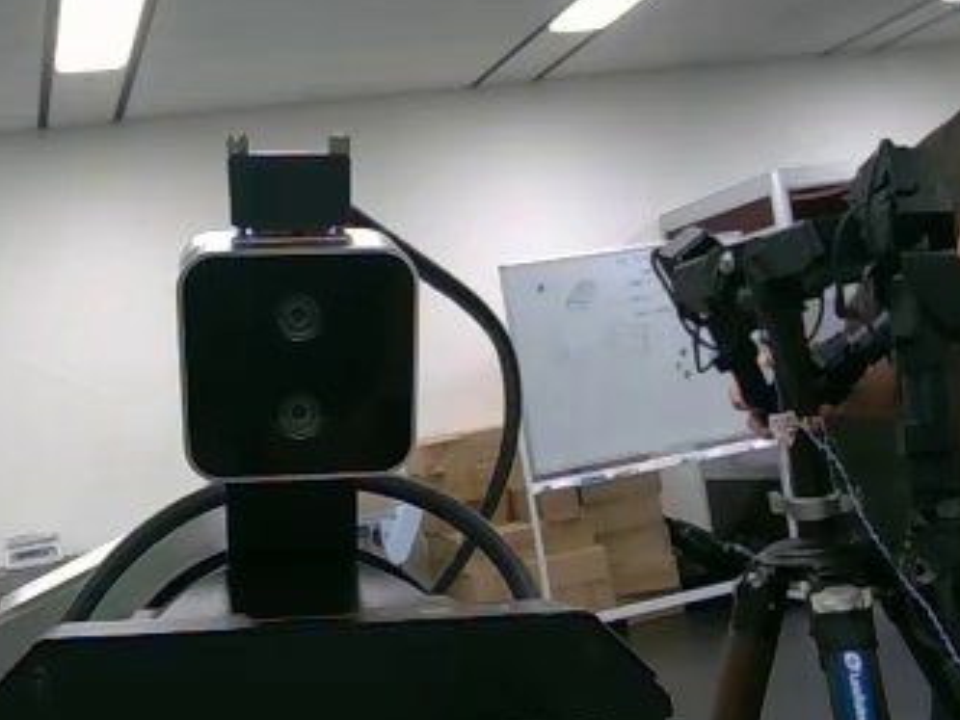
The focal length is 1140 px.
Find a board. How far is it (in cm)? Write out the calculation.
Location: (600, 357)
Opposite edges: (602, 252), (639, 457)
Size in the image = sqrt((639 - 602)**2 + (457 - 252)**2) = 208 px
True size ~ 88.9 cm
Depth = focal length * true size / size in the image = 1140 * 88.9 / 208 = 487.2 cm
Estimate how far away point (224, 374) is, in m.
0.19
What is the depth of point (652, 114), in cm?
577.5
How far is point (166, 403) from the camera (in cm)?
510.9
